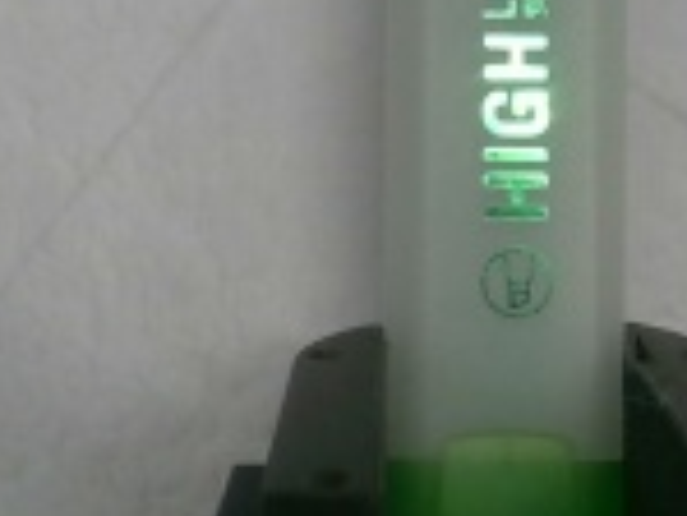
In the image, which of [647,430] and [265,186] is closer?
[647,430]

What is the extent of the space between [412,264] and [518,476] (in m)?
0.02

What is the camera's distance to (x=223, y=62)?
0.421 ft

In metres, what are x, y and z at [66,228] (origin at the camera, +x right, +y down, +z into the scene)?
(-0.033, -0.003, 0.125)

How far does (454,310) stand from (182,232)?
48 millimetres

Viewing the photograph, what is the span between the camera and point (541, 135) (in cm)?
8.8

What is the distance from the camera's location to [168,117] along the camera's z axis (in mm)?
127

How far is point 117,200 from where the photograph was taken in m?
0.13

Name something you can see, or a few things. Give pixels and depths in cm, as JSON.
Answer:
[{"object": "green highlighter", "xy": [504, 375], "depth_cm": 8.5}]

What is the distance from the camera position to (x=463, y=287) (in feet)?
0.29

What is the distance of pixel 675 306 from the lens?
0.395 feet

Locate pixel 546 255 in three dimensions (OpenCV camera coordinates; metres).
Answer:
(0.018, 0.000, 0.087)

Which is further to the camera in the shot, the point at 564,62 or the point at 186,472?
the point at 186,472

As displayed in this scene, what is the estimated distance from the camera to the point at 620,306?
0.09 meters

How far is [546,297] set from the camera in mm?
86

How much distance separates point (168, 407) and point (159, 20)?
0.158 ft

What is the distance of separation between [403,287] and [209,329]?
40 millimetres
